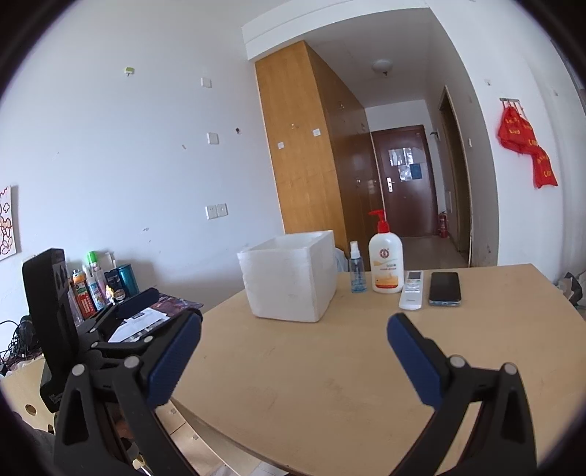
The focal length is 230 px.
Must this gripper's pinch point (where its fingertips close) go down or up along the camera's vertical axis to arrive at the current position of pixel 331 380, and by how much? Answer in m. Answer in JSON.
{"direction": "down", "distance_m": 0.153}

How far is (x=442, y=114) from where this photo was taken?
6.688 feet

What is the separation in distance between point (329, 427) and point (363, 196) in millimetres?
2593

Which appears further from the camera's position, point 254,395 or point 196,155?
point 196,155

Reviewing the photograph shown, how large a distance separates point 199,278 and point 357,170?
6.663 feet

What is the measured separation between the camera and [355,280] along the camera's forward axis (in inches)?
21.36

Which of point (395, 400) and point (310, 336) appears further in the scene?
point (310, 336)

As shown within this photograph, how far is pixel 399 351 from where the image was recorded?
0.09 metres

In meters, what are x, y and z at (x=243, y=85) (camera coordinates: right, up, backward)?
(-0.458, 1.486, -1.603)

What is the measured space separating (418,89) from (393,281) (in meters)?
3.78

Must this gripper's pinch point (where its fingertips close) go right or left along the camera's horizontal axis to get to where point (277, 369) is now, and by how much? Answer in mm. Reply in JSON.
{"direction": "left", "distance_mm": 26}

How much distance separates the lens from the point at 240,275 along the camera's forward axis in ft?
5.22

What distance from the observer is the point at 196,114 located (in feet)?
4.05

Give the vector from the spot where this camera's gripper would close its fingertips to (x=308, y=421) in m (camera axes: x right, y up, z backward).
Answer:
(0.017, -0.174, -0.085)

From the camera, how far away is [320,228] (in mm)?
1933

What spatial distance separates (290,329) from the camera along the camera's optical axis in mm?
443

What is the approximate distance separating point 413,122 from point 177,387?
4483 mm

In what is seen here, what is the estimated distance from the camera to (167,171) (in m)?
1.10

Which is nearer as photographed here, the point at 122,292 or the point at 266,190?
the point at 122,292

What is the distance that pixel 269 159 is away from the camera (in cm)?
194.0

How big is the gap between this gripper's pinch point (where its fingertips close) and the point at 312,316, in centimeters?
33.2

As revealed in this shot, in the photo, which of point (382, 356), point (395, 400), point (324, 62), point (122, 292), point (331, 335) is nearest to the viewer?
point (395, 400)

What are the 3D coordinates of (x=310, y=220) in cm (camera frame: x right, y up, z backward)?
(14.5, 24.8, -195.9)

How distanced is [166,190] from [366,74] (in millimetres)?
2829

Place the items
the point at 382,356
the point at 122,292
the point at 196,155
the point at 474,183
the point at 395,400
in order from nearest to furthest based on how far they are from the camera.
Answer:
the point at 395,400
the point at 382,356
the point at 122,292
the point at 196,155
the point at 474,183

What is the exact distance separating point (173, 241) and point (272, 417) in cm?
115.1

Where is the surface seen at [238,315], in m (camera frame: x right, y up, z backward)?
(-0.139, -0.168, -0.540)
